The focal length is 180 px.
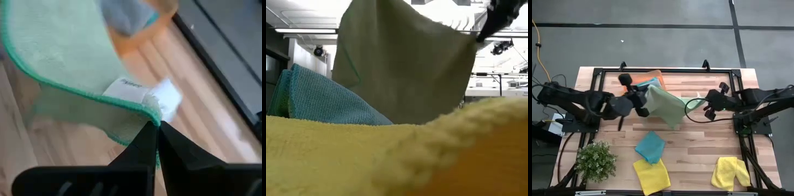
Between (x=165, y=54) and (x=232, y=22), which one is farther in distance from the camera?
(x=232, y=22)

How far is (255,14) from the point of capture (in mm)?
2114

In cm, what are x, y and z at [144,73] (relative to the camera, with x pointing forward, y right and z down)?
(40.2, 3.1, -5.6)

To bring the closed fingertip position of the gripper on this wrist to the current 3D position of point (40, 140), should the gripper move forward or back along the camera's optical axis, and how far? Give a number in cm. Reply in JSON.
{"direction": "forward", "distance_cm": 19.7}

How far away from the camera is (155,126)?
0.312 ft

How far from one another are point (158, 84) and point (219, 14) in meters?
2.09

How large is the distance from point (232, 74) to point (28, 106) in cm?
178.7

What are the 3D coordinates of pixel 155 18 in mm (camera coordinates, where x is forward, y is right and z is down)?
(418, 60, -189)

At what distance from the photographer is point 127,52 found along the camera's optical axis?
1.367ft

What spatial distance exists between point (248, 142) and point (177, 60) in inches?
9.78

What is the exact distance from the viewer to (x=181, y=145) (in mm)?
71

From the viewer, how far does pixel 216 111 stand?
0.39 meters

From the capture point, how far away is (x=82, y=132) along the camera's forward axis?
1.061ft

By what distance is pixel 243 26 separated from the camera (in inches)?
77.67

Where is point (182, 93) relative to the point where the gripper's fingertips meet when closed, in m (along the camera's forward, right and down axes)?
(0.289, 0.100, -0.028)

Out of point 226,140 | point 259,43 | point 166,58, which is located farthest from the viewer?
point 259,43

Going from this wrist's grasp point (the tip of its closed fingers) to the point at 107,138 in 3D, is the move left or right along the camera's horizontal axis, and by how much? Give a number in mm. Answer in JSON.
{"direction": "left", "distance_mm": 60}

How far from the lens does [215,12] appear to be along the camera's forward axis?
6.507 feet

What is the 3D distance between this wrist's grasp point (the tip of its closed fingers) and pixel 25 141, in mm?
277

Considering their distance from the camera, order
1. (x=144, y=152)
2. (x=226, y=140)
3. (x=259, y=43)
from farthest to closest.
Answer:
(x=259, y=43) > (x=226, y=140) > (x=144, y=152)

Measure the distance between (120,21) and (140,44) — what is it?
7.2cm

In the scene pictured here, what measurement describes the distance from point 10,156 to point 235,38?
219.6 cm

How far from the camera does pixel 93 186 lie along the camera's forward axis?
3.6 cm

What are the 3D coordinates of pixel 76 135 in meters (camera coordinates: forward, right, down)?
(0.319, -0.096, 0.067)

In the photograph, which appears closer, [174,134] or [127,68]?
[174,134]

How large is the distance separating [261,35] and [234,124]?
219.4 cm

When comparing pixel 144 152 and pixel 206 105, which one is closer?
pixel 144 152
